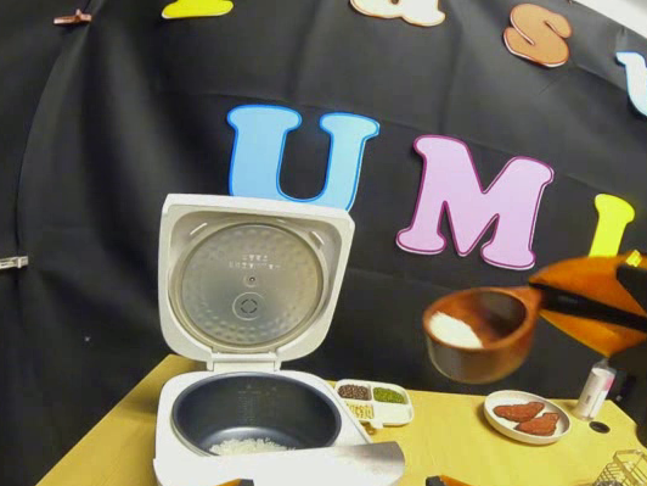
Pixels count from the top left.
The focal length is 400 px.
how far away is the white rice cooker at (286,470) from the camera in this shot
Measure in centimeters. 27.7
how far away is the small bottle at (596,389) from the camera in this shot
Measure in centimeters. 67.6
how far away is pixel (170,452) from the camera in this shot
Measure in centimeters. 32.3
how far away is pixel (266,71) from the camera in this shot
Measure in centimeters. 79.4
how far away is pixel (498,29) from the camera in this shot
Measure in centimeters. 78.4
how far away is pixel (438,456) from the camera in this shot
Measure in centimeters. 54.4
